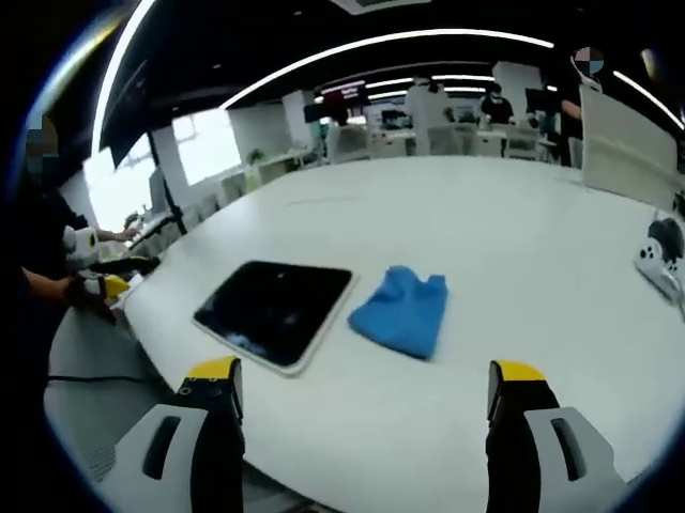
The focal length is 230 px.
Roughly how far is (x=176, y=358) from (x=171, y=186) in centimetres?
500.5

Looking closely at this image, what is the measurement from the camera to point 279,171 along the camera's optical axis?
3.977 m

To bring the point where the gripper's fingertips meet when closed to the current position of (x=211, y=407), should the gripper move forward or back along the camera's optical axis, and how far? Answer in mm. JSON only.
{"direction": "back", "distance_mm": 71}

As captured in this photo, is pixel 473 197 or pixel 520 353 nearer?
pixel 520 353

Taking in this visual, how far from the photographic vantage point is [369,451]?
12.2 cm

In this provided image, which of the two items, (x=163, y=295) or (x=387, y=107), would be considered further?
(x=387, y=107)

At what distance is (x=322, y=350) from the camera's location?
0.214m

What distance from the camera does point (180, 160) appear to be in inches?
132.50

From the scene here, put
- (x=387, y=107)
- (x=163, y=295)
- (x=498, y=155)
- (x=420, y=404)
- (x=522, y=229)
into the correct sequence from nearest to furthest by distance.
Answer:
(x=420, y=404) → (x=522, y=229) → (x=163, y=295) → (x=498, y=155) → (x=387, y=107)

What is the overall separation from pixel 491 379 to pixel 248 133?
6.389m

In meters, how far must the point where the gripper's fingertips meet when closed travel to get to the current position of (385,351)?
0.080

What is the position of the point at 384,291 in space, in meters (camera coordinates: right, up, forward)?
(0.033, -0.033, 0.248)

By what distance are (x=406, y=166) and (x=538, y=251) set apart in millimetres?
696

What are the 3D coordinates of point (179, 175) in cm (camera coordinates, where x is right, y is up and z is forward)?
(-370.5, 180.7, 342.8)

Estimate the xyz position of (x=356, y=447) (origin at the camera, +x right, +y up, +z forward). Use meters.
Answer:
(0.001, -0.140, 0.127)

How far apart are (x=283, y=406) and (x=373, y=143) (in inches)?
92.14

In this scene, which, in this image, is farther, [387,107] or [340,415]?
[387,107]

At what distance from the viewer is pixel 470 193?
0.490m

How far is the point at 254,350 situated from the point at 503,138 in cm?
314.2

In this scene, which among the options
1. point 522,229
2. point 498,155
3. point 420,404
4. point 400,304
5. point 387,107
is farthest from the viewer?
point 387,107

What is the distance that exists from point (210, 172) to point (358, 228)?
5.258 meters

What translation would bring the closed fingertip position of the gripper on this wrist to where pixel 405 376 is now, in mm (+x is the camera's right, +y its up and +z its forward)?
(32, -44, 45)

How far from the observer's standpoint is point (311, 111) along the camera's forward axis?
344.6cm

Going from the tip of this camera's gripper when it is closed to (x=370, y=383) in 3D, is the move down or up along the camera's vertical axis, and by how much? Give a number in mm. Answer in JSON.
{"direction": "down", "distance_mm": 50}

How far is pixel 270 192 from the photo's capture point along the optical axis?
0.921m

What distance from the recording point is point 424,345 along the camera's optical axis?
0.591ft

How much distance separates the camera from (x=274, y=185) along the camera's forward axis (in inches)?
42.00
